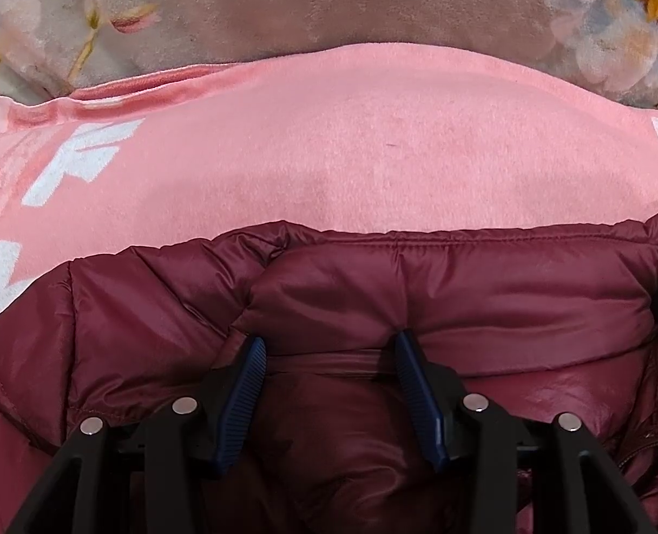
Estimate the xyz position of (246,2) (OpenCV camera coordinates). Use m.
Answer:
(-0.059, -0.189, 0.177)

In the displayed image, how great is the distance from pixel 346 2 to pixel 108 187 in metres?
0.204

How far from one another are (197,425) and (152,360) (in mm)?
39

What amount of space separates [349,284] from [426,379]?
4.1 cm

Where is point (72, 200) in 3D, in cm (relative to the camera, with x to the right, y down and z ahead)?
(-16.6, -4.1, 16.6)

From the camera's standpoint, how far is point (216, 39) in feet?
0.678

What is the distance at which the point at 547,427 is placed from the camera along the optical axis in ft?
0.219

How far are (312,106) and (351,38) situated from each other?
96mm

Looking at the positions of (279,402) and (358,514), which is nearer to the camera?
(358,514)

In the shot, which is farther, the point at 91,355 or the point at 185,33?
the point at 185,33

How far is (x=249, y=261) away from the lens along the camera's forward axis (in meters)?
0.122

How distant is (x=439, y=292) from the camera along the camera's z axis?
109 mm

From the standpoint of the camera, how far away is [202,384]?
0.086 meters

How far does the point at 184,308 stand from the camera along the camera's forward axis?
0.375 ft

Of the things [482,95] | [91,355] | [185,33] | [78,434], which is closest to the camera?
[78,434]

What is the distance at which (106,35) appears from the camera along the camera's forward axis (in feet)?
0.595

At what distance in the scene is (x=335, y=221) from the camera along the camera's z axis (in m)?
0.138

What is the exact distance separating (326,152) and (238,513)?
0.496ft

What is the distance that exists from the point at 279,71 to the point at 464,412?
24.3 cm

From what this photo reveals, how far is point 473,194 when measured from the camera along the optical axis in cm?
13.7

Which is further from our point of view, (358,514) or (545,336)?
(545,336)

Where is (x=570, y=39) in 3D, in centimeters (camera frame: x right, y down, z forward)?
(21.2, -19.6, 18.0)

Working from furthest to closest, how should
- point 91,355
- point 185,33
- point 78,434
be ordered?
point 185,33
point 91,355
point 78,434
